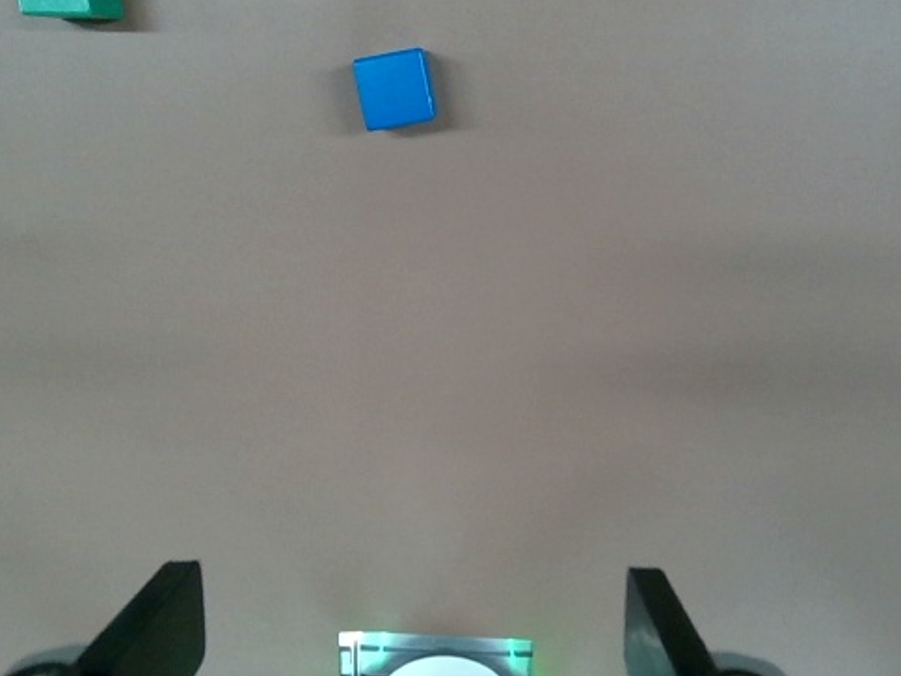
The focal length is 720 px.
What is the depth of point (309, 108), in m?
0.56
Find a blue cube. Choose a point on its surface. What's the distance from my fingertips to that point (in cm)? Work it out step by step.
Where the fingertips would meet: pixel (422, 583), depth ≈ 16.4 cm
Blue cube: pixel (397, 99), depth ≈ 51.0 cm
Forward = object depth - fingertip depth = 51.0 - 16.4 = 34.6 cm
Right of the fingertips ≈ -4.1 cm
Down from the fingertips ≈ -21.7 cm
Total distance = sqrt(forward^2 + right^2 + down^2) = sqrt(34.6^2 + (-4.1)^2 + (-21.7)^2) = 41.0 cm
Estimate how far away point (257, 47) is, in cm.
54.0
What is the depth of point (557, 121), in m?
0.56
